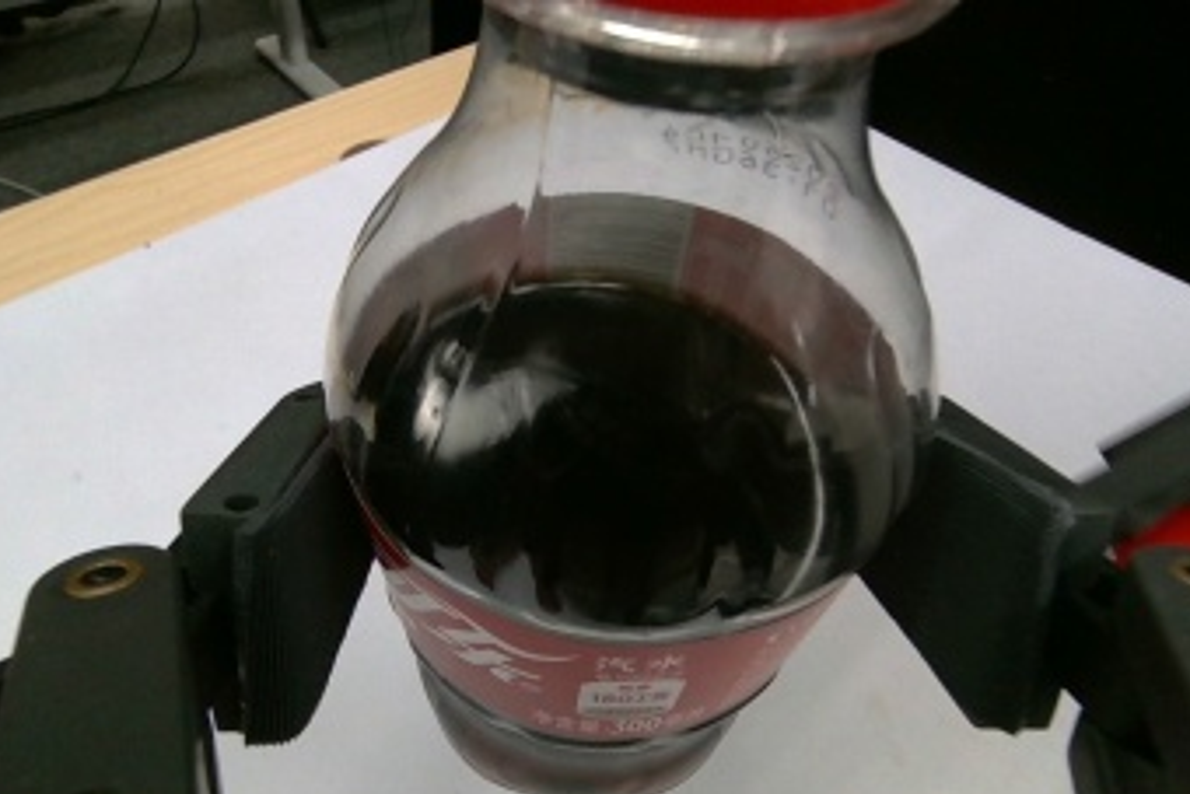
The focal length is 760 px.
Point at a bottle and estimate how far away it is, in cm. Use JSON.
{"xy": [631, 358], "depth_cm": 6.6}
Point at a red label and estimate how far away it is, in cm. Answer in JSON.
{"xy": [582, 690], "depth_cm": 8.0}
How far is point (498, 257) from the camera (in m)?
0.068
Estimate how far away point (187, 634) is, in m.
0.064
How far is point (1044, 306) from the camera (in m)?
0.376
